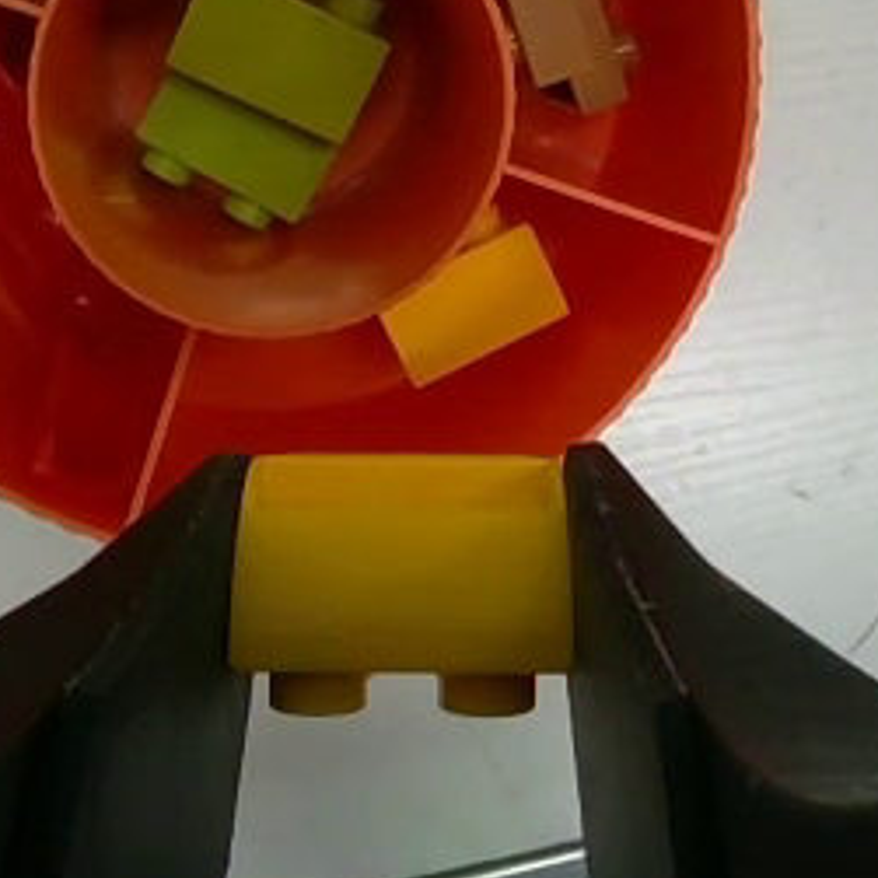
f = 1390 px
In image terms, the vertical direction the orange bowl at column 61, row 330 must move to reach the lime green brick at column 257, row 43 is up.
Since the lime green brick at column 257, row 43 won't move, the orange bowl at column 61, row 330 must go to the right in the image to meet it.
